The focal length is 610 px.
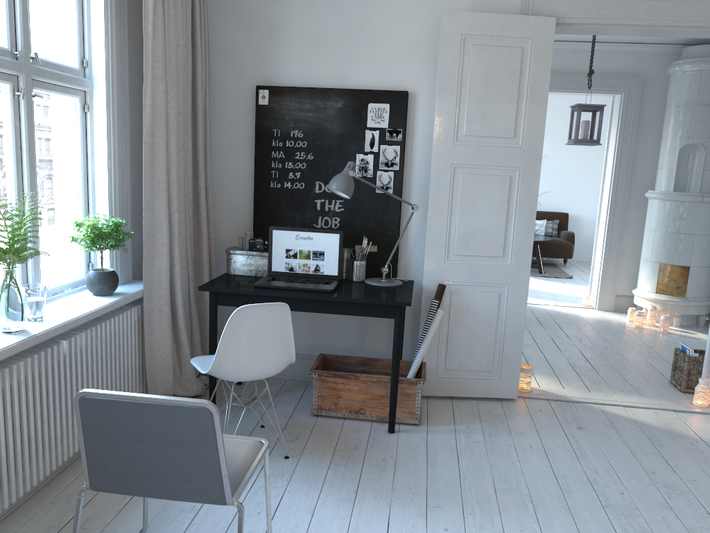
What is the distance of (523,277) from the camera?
3.83 metres

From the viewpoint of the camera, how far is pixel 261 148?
12.8 ft

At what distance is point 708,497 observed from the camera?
2.89 metres

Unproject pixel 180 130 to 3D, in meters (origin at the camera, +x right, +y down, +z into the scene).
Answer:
(-0.97, -0.82, 3.42)

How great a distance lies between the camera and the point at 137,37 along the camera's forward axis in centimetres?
339

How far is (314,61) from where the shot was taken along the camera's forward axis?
12.5ft

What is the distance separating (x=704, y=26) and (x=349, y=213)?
231 cm

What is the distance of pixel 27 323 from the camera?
2.51 m

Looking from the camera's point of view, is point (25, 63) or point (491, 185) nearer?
point (25, 63)

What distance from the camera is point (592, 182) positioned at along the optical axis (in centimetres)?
1044

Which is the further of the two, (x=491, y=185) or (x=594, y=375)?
(x=594, y=375)

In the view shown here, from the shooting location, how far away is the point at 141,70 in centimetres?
346

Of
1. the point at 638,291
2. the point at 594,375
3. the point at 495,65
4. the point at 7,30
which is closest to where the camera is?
the point at 7,30

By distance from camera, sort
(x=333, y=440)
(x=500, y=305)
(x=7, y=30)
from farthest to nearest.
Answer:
(x=500, y=305) > (x=333, y=440) > (x=7, y=30)

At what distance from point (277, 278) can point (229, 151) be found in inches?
38.5

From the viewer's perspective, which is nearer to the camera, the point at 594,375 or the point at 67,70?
the point at 67,70

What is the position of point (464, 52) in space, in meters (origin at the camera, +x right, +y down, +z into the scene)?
(0.64, -1.31, 3.57)

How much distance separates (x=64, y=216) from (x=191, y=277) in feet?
2.69

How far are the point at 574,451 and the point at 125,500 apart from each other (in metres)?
2.27

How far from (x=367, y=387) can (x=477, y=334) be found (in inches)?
32.8

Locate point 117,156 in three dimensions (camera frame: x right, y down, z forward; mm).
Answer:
(-1241, -633, 3213)

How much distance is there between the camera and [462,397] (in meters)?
4.00

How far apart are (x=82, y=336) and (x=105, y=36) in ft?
4.90
